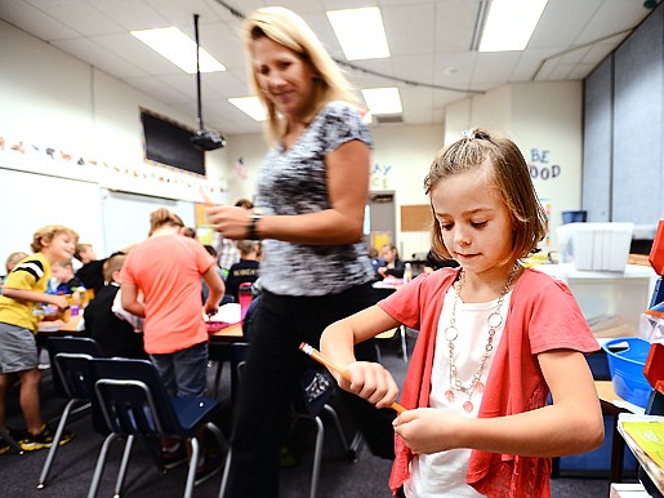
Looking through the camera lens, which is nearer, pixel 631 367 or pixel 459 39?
pixel 631 367

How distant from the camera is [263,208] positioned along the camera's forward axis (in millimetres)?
1107

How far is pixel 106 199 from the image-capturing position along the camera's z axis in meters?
5.25

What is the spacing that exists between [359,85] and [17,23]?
409 centimetres

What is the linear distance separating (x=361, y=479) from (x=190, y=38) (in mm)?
4739

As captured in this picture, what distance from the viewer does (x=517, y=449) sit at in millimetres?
494

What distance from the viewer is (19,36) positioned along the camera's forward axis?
13.7 feet

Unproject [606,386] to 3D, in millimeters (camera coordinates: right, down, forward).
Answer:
(1038, 517, 1338)

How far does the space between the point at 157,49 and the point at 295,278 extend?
4.84m

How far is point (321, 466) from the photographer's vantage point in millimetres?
2088

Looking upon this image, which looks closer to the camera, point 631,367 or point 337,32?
point 631,367

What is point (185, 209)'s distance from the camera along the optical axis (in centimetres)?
688

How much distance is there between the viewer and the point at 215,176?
8.03 metres

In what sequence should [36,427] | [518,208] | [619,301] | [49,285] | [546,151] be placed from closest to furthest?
[518,208] → [619,301] → [36,427] → [49,285] → [546,151]

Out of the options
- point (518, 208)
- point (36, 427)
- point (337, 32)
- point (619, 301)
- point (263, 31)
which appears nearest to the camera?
point (518, 208)

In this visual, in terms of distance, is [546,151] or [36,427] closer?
[36,427]

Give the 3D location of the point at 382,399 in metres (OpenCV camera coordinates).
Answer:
(0.08, 0.23, 0.57)

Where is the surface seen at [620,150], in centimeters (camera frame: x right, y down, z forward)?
(338, -116, 414)

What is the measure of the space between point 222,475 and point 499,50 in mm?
5192

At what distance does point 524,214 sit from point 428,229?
199 millimetres

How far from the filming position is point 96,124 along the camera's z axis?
5127 mm

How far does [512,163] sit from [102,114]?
6.02 meters

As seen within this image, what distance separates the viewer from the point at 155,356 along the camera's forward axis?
83.2 inches
